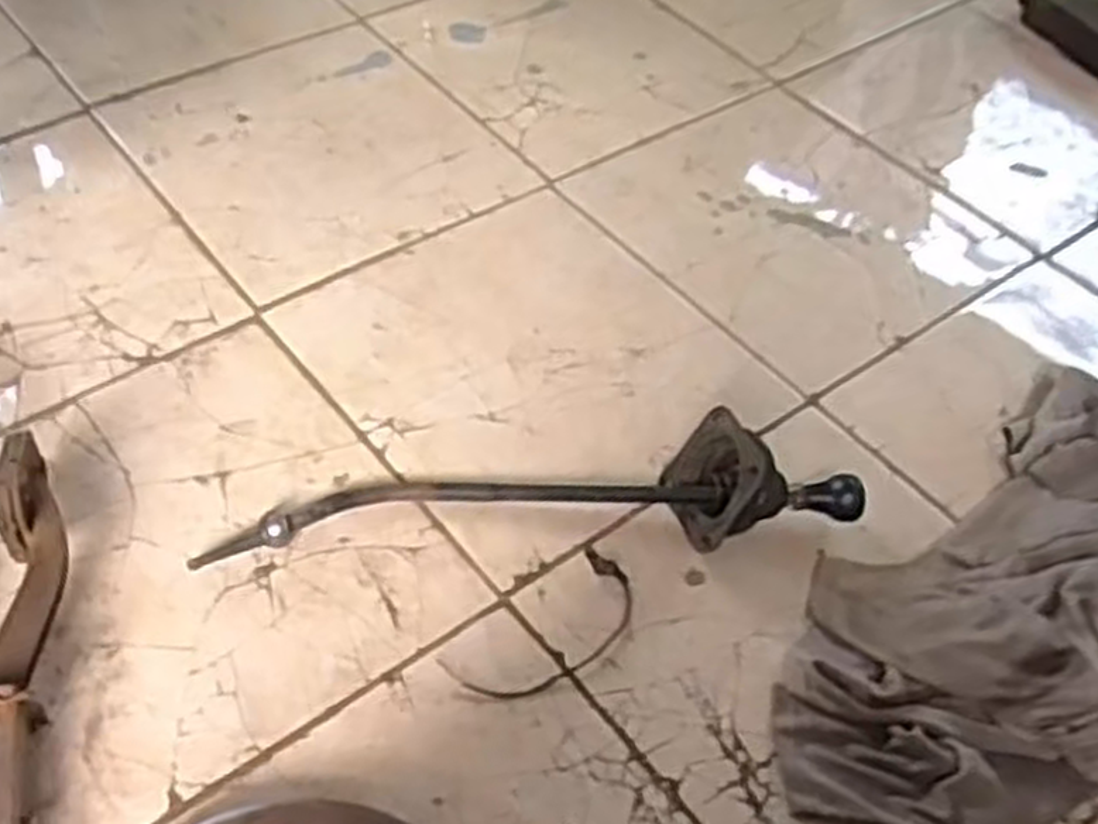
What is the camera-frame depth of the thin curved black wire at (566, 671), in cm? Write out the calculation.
Opposite edges: (472, 693), (627, 575)
True size parallel to the image plane ≈ 16.8 cm
Size in pixels = √((627 − 472)² + (693 − 575)²) = 195 px
Focal length ≈ 1080 px
Distance = focal length × true size ÷ size in pixels = 1080 × 16.8 ÷ 195 = 93.0 cm
